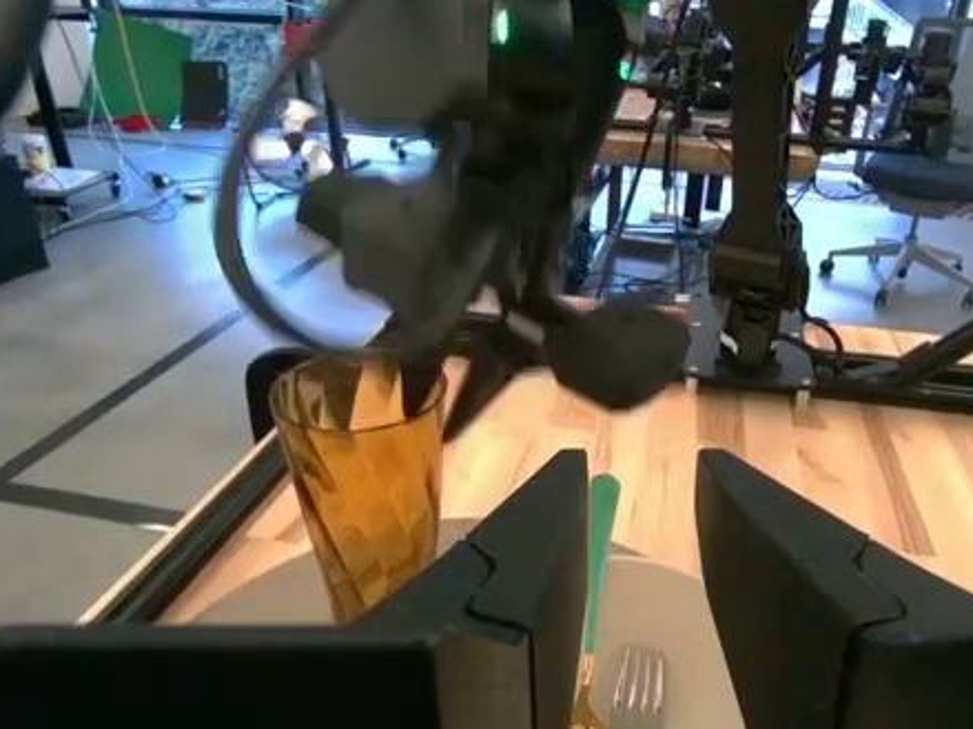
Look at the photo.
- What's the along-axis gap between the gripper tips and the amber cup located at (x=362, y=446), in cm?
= 21.8
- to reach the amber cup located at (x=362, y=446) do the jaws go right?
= no
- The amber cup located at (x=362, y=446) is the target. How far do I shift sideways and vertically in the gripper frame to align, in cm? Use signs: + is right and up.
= (-11.8, -10.3)
